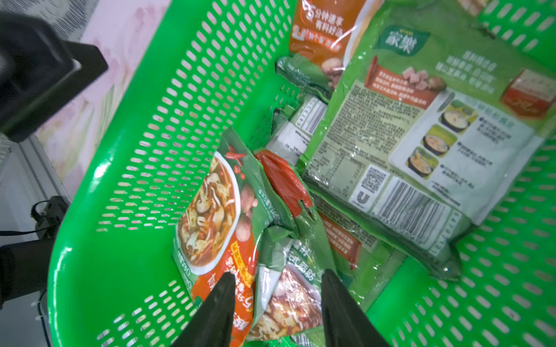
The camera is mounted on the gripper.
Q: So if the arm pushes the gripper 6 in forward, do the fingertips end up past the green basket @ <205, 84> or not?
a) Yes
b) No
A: a
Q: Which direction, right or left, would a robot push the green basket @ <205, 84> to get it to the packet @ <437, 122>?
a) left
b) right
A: b
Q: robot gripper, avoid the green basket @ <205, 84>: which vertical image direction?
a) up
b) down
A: b
